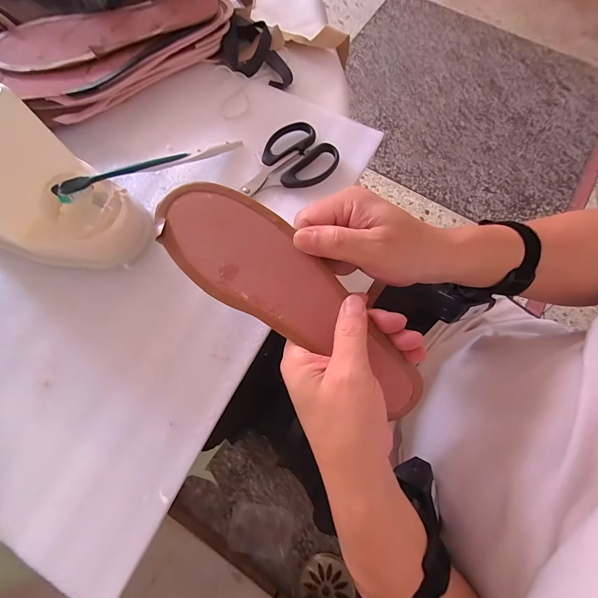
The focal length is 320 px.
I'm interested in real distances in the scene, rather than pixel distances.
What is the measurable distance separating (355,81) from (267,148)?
48.51 inches

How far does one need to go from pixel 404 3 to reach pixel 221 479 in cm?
204.3

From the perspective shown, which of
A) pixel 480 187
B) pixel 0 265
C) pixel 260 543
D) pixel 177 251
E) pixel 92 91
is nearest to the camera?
pixel 177 251

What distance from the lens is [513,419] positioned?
270 millimetres

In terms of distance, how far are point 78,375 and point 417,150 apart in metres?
1.30

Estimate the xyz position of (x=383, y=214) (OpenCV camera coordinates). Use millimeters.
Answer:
(61, -61, 236)

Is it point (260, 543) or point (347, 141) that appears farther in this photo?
point (260, 543)

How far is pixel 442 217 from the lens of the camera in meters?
1.13

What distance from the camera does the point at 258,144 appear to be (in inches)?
14.45

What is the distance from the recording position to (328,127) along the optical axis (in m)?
0.38

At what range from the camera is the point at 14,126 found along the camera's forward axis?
262 millimetres

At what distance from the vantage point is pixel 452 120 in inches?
49.90

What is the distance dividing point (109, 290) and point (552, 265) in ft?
1.36

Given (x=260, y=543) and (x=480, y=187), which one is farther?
(x=480, y=187)

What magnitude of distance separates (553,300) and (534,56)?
1616mm

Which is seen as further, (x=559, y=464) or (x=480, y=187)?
(x=480, y=187)

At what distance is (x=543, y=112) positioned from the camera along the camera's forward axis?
127.4cm

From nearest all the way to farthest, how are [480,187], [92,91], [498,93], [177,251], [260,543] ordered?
[177,251] < [92,91] < [260,543] < [480,187] < [498,93]

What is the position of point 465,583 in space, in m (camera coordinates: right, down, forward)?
(0.140, 0.239, 0.269)

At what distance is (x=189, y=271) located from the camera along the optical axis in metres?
0.24

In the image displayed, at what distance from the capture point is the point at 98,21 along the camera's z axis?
367 mm

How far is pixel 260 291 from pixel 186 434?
5.45 inches

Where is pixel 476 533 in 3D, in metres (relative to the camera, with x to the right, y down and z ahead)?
(0.146, 0.192, 0.263)
